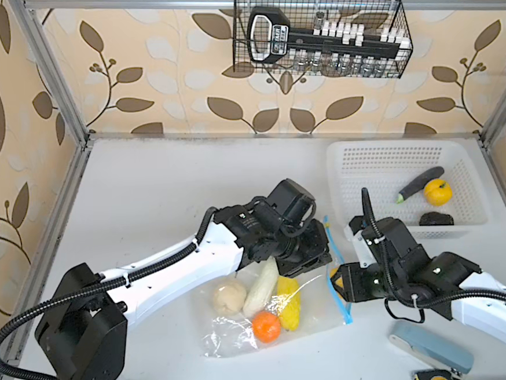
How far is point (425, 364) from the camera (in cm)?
83.8
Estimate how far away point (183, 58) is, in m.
1.064
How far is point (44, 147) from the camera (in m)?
1.089
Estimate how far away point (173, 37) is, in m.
1.019
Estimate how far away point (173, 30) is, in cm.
100.8
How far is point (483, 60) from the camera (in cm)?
107.4
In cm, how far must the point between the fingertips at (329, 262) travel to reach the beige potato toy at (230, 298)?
22.4
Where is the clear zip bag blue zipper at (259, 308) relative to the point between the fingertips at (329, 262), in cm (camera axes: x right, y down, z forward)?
-13.2, 11.1, 8.1
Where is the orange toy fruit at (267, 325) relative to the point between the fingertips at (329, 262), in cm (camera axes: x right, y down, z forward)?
-11.6, 13.2, 3.9
